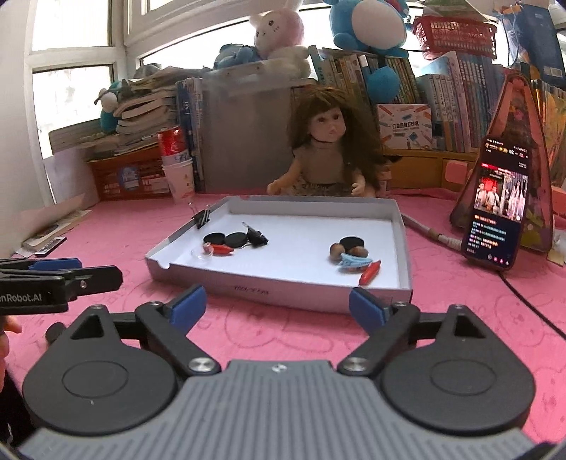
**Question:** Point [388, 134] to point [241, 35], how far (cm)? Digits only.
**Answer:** 56.1

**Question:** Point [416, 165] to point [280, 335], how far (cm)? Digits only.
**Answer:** 45.3

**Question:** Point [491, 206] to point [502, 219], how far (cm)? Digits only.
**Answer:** 2.3

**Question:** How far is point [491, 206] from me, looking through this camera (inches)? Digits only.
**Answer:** 10.0

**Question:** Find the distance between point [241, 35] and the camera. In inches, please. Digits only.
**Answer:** 26.2

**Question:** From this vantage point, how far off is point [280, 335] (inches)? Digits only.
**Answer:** 8.8

